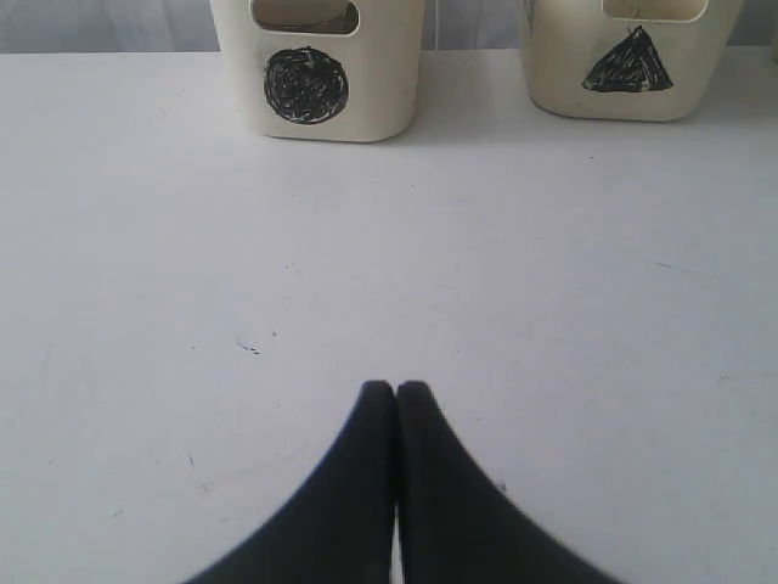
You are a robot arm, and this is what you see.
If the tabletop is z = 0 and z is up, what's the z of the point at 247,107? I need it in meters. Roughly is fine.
0.03
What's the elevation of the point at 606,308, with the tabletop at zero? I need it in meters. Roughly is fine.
0.00
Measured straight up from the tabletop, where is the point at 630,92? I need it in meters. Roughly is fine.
0.04
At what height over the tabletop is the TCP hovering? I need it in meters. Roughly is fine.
0.15
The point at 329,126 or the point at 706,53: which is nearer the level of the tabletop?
point at 329,126
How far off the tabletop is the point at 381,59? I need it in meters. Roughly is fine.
0.08
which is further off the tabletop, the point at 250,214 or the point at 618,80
point at 618,80
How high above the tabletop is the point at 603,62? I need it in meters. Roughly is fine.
0.06
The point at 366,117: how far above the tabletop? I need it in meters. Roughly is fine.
0.03
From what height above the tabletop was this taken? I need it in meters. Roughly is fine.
0.25
